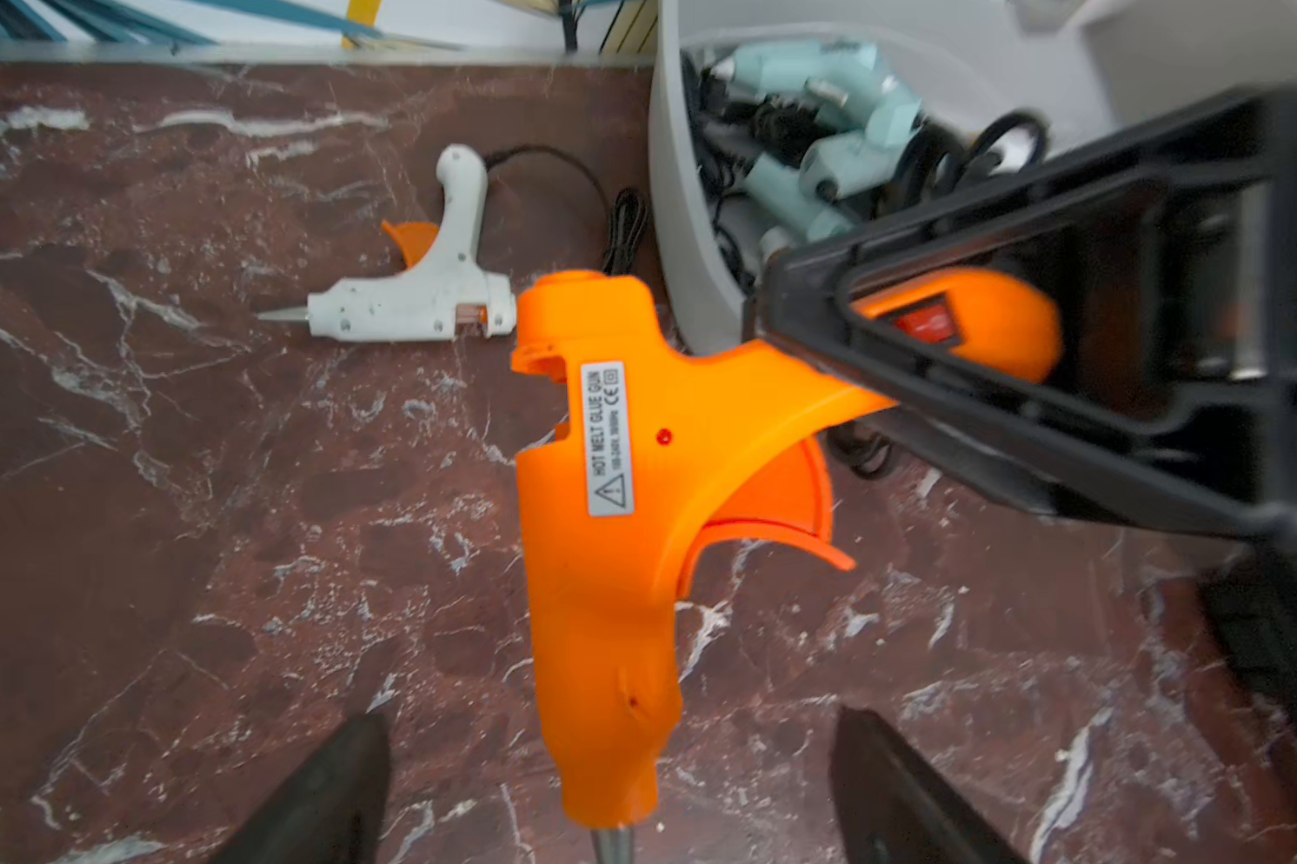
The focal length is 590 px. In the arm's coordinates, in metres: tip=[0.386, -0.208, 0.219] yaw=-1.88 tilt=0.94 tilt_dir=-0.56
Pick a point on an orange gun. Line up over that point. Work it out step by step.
Orange gun: pixel (683, 460)
Where the gripper would land: (581, 729)
Error right in the picture: about 0.015 m
Error up in the picture: about 0.046 m
Picture right, in the arm's axes = (cos(yaw), sin(yaw)) = (cos(-1.88), sin(-1.88)) = (-0.304, -0.953)
Picture up, in the arm's axes = (-sin(yaw), cos(yaw)) = (0.953, -0.304)
Move = error right * picture right + error up * picture up = 0.015 * (-0.304, -0.953) + 0.046 * (0.953, -0.304) = (0.039, -0.028) m
Goal = tip + move = (0.386, -0.208) + (0.039, -0.028) = (0.425, -0.236) m
Distance to move = sqrt(0.039^2 + (-0.028)^2) = 0.048 m
Lined up to begin with (within 0.02 m)? 0.048 >= 0.02, so no
